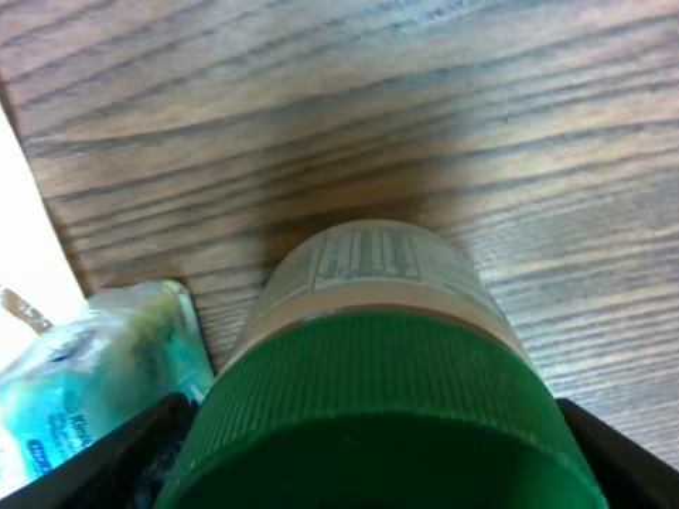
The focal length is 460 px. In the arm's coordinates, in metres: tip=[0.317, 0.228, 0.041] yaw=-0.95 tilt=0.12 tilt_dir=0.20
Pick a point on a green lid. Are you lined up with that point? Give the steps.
Green lid: pixel (378, 410)
Where the gripper would land: (372, 318)
Error right in the image ≈ -0.002 m
Error up in the image ≈ 0.027 m, ignoring height (the point only appears below the landing spot because of the viewpoint)
Image right, in the arm's axes = (cos(yaw), sin(yaw)) = (cos(-0.95), sin(-0.95)) = (0.582, -0.813)
Image up, in the arm's axes = (-sin(yaw), cos(yaw)) = (0.813, 0.582)
Move = error right × image right + error up × image up = -0.002 × (0.582, -0.813) + 0.027 × (0.813, 0.582) = (0.021, 0.017) m
Goal = tip + move = (0.317, 0.228) + (0.021, 0.017) = (0.338, 0.245) m
Length of the move = √(0.021² + 0.017²) = 0.027 m
Lined up (within 0.02 m)? 0.027 ≥ 0.02, so no
